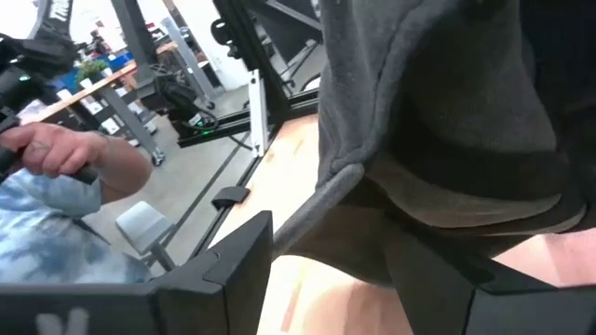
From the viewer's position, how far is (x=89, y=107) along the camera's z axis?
125.84 inches

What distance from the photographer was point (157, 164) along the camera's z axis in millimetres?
3305

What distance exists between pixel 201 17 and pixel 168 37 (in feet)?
1.63

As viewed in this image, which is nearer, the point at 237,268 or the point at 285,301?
the point at 237,268

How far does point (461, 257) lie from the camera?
7.0 centimetres

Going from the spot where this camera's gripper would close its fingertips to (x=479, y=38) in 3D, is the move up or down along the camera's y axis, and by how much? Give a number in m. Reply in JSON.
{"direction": "up", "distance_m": 0.046}

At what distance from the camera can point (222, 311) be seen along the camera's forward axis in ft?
0.19

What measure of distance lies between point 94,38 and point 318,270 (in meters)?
3.92

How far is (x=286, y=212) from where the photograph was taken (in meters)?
0.35

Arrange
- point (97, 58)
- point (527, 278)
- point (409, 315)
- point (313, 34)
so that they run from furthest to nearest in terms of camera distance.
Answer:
point (97, 58) > point (313, 34) > point (409, 315) > point (527, 278)

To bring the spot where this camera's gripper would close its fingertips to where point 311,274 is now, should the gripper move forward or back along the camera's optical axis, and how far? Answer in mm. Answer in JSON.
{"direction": "forward", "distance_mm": 156}

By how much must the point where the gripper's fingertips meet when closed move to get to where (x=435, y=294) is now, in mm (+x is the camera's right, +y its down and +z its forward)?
(22, 12, -37)

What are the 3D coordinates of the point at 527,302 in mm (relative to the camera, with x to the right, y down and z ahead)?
(36, 21, 47)

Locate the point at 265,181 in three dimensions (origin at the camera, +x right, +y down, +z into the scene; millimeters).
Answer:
(-46, 18, 422)

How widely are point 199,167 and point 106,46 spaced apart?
1819mm

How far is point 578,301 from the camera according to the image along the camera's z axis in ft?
0.13

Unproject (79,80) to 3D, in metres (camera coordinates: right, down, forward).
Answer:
(-2.069, -0.832, 2.823)

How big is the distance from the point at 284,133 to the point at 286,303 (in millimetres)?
326

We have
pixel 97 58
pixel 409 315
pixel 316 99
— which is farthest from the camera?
pixel 97 58

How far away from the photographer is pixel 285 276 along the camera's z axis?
27.5 centimetres

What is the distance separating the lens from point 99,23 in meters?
3.19

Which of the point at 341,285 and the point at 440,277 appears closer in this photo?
the point at 440,277

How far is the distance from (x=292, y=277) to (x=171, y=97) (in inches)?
19.53

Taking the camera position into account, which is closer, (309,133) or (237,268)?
(237,268)

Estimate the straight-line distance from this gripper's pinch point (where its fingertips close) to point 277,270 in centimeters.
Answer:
19.5

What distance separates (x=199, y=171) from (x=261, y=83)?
2320mm

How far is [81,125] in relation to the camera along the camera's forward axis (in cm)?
319.3
